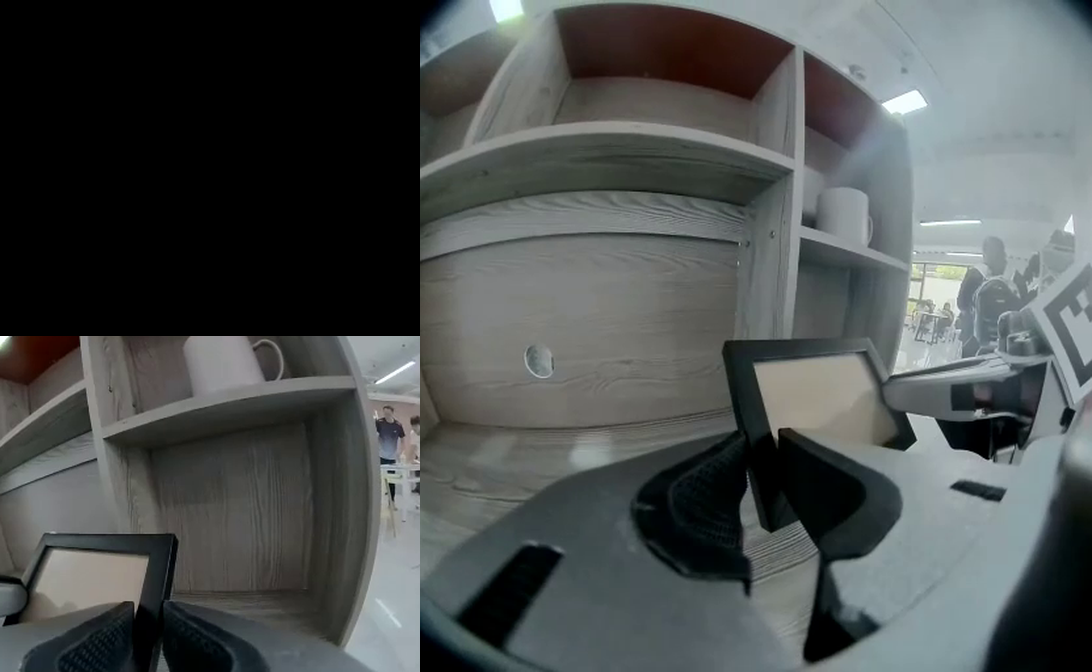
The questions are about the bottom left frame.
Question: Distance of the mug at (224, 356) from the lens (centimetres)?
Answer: Approx. 16.7 centimetres.

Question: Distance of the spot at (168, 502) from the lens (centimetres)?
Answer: Approx. 29.7 centimetres.

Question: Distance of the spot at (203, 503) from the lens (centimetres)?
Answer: Approx. 29.4 centimetres.

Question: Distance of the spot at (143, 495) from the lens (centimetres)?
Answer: Approx. 23.7 centimetres.

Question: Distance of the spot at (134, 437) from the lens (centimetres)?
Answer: Approx. 18.3 centimetres.

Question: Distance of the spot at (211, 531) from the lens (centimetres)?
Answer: Approx. 30.1 centimetres.

